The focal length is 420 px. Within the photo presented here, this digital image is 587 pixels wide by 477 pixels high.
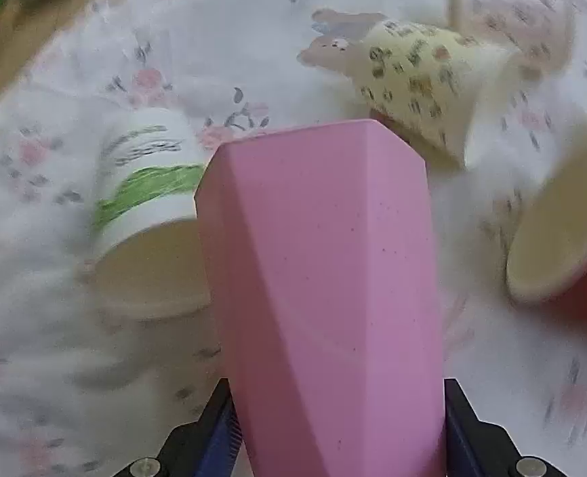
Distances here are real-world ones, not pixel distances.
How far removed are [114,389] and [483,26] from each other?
28.6 centimetres

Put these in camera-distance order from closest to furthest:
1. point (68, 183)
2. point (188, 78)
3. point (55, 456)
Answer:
point (55, 456), point (68, 183), point (188, 78)

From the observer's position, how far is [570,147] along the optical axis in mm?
217

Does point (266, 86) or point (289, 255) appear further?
point (266, 86)

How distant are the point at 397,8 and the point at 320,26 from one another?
2.28 inches

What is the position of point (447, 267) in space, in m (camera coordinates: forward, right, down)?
(0.198, 0.076, 0.014)

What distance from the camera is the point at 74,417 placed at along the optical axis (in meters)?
0.18

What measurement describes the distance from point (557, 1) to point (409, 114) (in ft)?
0.43

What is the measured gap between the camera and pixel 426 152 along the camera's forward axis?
0.719 feet

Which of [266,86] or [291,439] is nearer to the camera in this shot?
[291,439]

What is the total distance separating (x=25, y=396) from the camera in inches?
7.23

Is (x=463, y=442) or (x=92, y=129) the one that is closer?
(x=463, y=442)

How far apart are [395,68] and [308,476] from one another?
0.578 feet

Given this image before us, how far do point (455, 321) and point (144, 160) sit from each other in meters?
0.16

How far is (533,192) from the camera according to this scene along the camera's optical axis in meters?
0.21

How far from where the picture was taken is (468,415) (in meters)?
0.09

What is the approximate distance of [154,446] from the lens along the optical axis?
17.8 centimetres

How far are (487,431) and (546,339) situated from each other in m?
0.13

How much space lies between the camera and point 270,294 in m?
0.09

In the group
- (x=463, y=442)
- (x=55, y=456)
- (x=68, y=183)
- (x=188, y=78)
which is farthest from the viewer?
(x=188, y=78)

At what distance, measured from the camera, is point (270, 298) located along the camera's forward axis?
90 millimetres

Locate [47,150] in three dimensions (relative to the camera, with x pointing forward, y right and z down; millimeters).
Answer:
(236, -161, -61)

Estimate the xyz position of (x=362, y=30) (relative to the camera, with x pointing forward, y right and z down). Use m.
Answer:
(0.253, 0.042, -0.141)
